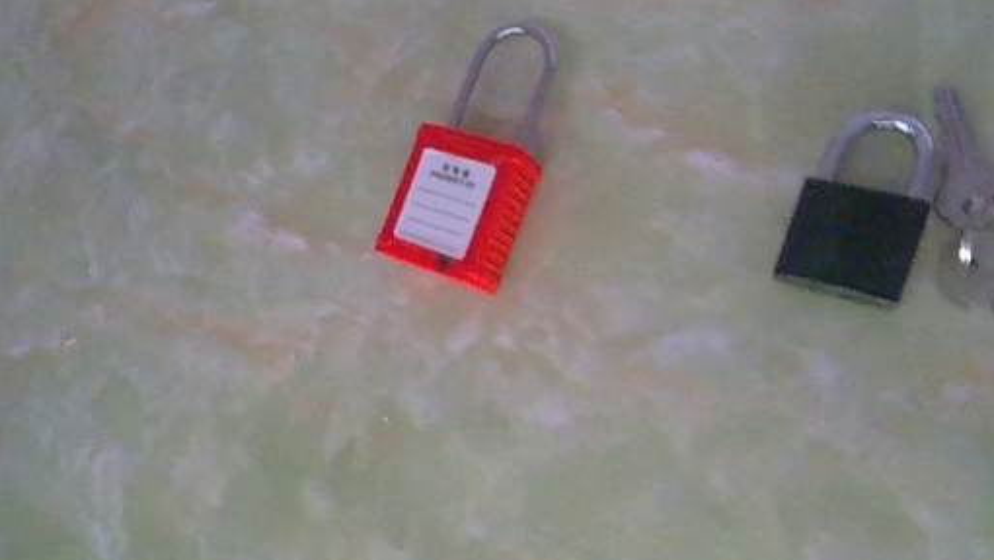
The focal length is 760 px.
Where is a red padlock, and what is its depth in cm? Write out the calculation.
Position in the image: (468, 184)
Endpoints: (424, 126), (541, 170)
Span in the image = sqrt((541 - 424)^2 + (170 - 126)^2) = 125 px
Actual span: about 4.0 cm
Depth = focal length * actual span / span in the image = 760 * 4.0 / 125 = 24.3 cm
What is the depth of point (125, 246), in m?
0.324
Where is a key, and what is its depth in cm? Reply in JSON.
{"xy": [983, 272], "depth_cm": 19.3}
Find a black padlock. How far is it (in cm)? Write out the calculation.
Position in the image: (852, 237)
Endpoints: (805, 183), (925, 224)
Span in the image = sqrt((925 - 805)^2 + (224 - 183)^2) = 127 px
Actual span: about 3.1 cm
Depth = focal length * actual span / span in the image = 760 * 3.1 / 127 = 18.6 cm
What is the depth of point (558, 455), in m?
0.234
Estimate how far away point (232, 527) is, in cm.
28.1
